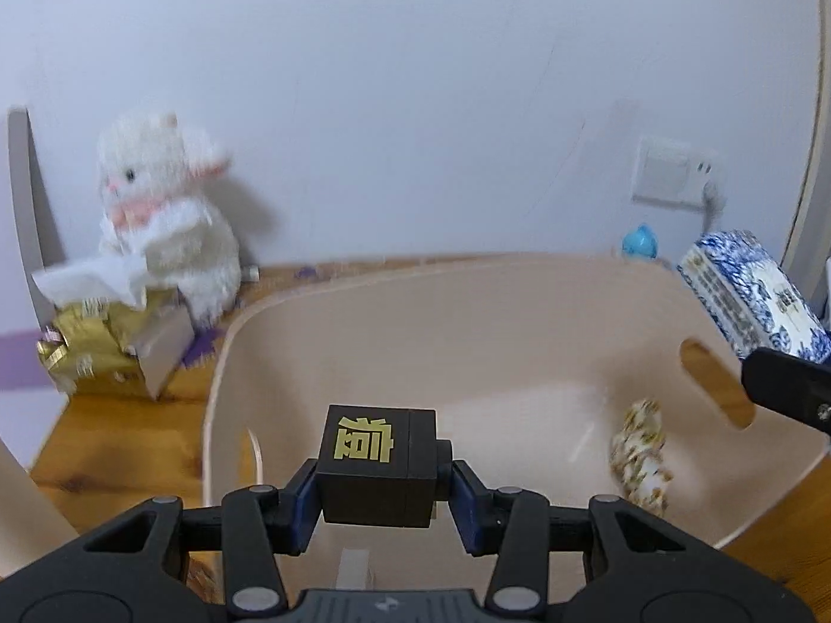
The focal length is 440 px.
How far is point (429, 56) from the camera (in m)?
0.394
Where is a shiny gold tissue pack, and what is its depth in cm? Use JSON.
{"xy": [107, 345], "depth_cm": 33.7}
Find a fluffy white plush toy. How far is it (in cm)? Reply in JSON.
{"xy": [167, 214], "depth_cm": 37.0}
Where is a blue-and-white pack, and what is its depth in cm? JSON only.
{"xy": [755, 294], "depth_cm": 11.0}
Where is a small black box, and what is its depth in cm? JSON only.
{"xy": [378, 466], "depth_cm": 13.3}
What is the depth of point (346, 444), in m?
0.140
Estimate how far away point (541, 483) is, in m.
0.276
